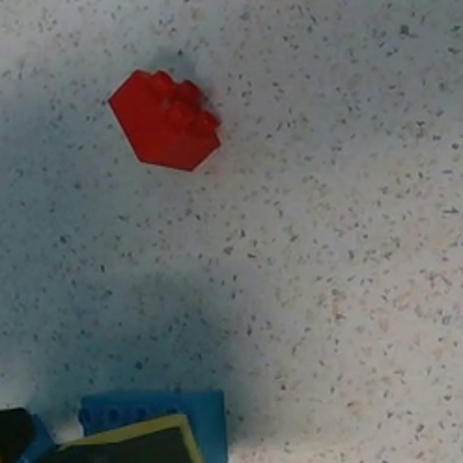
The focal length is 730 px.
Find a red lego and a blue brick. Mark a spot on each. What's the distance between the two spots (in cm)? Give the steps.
Red lego: pixel (167, 126), depth ≈ 27.7 cm
Blue brick: pixel (109, 411), depth ≈ 30.4 cm
Gap across the image ≈ 11.7 cm
Depth gap = 30.4 - 27.7 = 2.7 cm
Straight-line distance = sqrt(gap across the image^2 + depth gap^2) = sqrt(11.7^2 + 2.7^2) = 12.0 cm
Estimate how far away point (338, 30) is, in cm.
27.6
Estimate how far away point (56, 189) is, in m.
0.35
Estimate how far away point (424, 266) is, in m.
0.26
